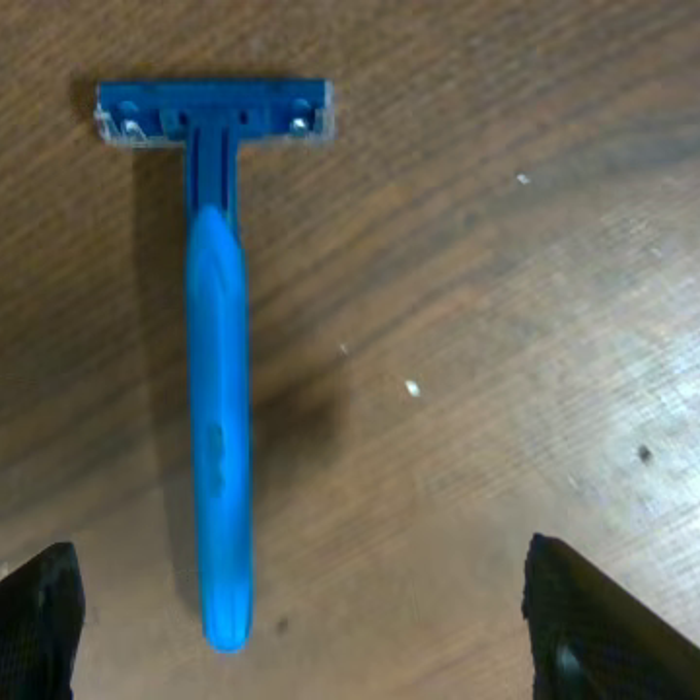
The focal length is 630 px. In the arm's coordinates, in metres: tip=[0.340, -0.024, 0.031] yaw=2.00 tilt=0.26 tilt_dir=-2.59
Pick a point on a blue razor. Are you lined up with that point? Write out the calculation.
Blue razor: at (203, 115)
Where the gripper would land: (289, 476)
Gap right in the picture ~ -0.016 m
Gap up in the picture ~ 0.073 m
Picture right, in the arm's axes = (cos(yaw), sin(yaw)) = (cos(2.00), sin(2.00)) = (-0.416, 0.909)
Picture up, in the arm's axes = (-sin(yaw), cos(yaw)) = (-0.909, -0.416)
Move = gap right * picture right + gap up * picture up = -0.016 * (-0.416, 0.909) + 0.073 * (-0.909, -0.416) = (-0.060, -0.045) m
New position = tip + move = (0.340, -0.024) + (-0.060, -0.045) = (0.280, -0.069) m
Distance to move = sqrt((-0.060)**2 + (-0.045)**2) = 0.075 m
Lined up (within 0.02 m)? 0.075 >= 0.02, so no
